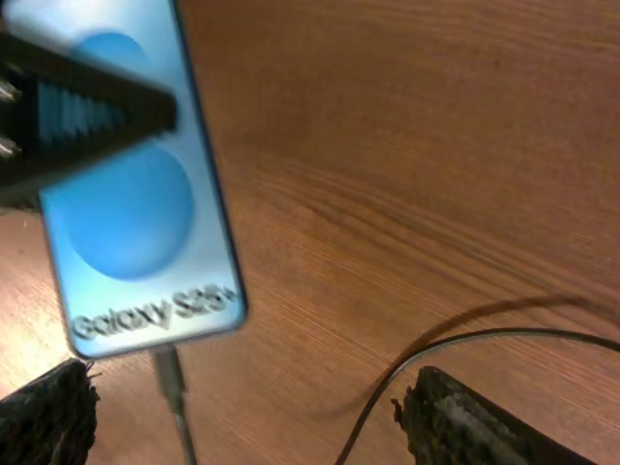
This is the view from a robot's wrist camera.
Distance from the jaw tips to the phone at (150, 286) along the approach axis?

6.4 cm.

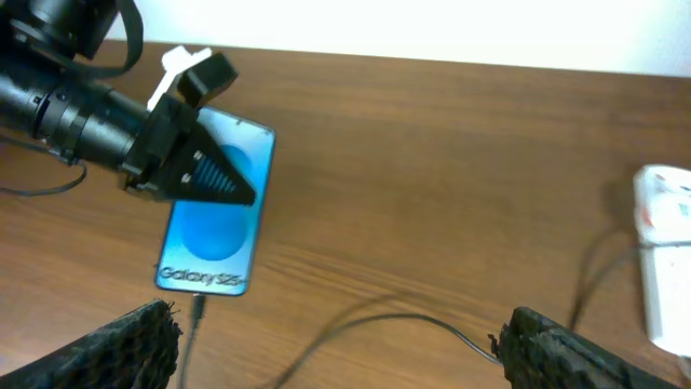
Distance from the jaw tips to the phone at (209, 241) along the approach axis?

18.2 cm.

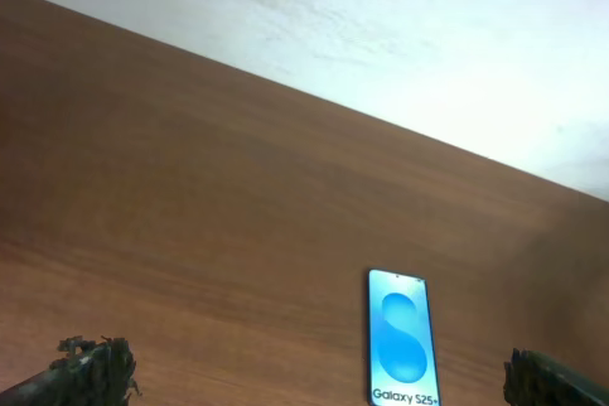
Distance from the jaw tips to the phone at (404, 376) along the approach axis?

23.4 cm.

